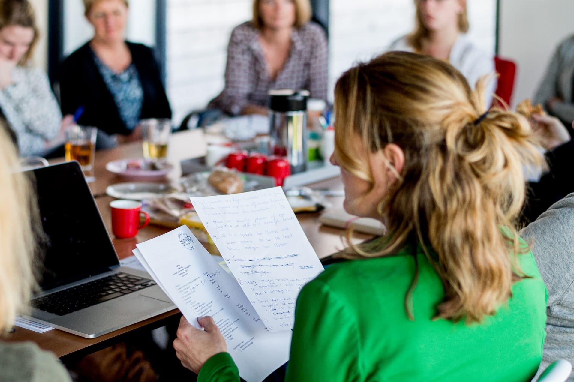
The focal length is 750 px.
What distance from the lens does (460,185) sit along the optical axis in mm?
1025

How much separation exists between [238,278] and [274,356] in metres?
0.17

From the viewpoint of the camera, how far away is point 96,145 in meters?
3.45

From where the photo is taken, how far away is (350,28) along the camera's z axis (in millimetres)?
5503

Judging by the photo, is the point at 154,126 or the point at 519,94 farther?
the point at 519,94

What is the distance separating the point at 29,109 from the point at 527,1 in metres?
3.16

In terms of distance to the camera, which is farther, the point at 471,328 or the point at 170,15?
the point at 170,15

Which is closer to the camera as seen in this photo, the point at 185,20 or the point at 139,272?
the point at 139,272

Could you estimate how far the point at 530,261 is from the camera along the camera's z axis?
1145 mm

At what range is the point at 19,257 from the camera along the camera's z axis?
2.82 feet

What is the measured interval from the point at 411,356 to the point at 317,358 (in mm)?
123

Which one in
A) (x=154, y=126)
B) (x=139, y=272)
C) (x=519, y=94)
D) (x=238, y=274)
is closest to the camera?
(x=238, y=274)

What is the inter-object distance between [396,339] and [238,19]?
516cm

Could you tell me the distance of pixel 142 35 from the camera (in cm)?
562

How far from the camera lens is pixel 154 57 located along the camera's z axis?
13.7 feet

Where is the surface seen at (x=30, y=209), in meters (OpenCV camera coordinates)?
(-0.55, 0.04, 1.59)

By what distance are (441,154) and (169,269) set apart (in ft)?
1.81

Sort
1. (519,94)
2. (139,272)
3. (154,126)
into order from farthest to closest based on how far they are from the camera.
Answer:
1. (519,94)
2. (154,126)
3. (139,272)

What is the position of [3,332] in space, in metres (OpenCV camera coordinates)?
(-0.50, 0.25, 1.31)

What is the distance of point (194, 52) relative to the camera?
581 cm

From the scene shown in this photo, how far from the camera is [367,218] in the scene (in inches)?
75.6

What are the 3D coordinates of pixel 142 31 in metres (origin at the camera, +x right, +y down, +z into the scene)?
(-1.10, -1.20, 5.60)

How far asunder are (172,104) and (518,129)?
5.02m
